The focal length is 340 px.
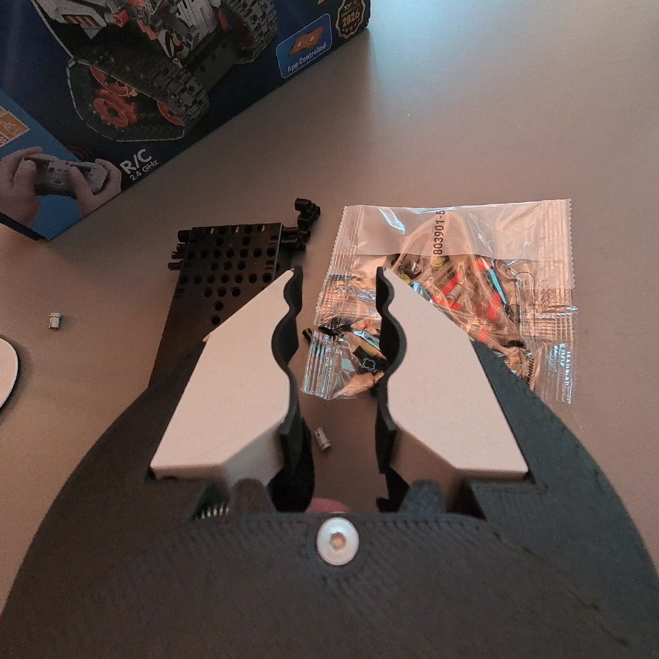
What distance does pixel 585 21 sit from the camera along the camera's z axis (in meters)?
0.232

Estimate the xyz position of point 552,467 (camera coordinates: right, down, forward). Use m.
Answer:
(0.042, 0.025, 0.063)

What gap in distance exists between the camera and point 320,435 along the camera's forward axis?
166 millimetres

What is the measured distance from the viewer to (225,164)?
247 millimetres

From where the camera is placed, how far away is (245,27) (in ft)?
0.706

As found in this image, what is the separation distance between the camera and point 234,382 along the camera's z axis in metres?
0.082

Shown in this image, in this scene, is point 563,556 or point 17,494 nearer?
point 563,556

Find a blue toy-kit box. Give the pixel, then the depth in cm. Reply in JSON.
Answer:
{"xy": [134, 36], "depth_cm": 18.6}

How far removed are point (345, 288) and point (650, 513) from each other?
0.534ft

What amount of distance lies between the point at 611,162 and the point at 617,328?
10.7cm

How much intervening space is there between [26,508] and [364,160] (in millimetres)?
279

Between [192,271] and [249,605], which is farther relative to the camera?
[192,271]

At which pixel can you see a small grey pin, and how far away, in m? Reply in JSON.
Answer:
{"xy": [322, 437], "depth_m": 0.166}

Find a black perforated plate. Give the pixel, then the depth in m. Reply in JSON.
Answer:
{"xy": [229, 266], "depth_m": 0.190}

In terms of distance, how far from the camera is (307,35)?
24.6cm

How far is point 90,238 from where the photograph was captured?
0.804 feet

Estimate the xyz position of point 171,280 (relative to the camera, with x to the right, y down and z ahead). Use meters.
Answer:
(-0.102, -0.033, 0.220)

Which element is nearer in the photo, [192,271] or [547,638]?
[547,638]

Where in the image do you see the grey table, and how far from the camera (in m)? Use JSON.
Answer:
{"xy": [547, 101], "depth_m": 0.214}

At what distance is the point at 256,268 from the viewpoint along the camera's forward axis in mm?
182

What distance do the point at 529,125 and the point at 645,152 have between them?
6.8 cm
